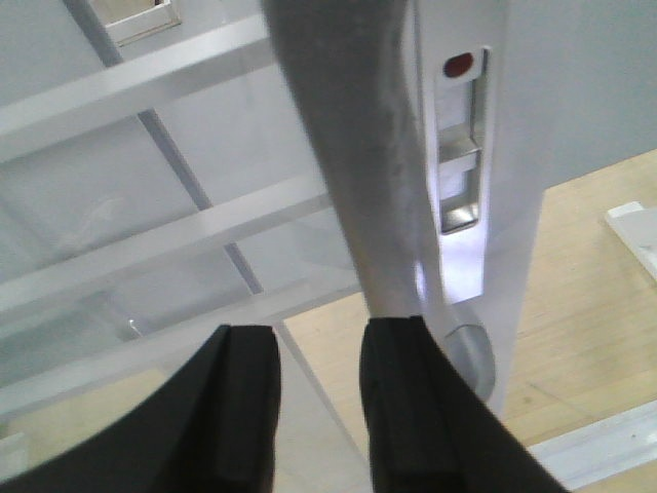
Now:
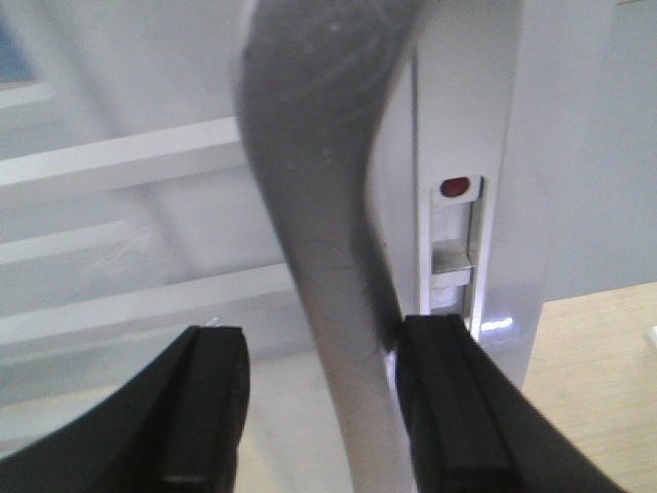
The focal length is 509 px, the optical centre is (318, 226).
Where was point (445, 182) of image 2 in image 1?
moved
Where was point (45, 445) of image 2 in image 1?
on the gripper
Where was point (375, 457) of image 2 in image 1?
hidden
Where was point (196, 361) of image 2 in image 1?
on the gripper
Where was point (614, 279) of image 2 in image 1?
[569, 171]
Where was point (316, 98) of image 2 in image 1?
out of view
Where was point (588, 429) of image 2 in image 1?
[551, 317]
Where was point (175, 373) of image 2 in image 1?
on the gripper
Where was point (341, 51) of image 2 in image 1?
out of view
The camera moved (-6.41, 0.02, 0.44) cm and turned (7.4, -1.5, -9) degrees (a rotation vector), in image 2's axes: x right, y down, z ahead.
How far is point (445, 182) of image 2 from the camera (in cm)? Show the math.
In image 1: it moved, so can't triangulate
Depth by eye ≈ 18.8 cm
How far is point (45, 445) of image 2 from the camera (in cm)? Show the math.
In image 1: it moves with the camera, so can't triangulate
Depth by eye ≈ 6.8 cm
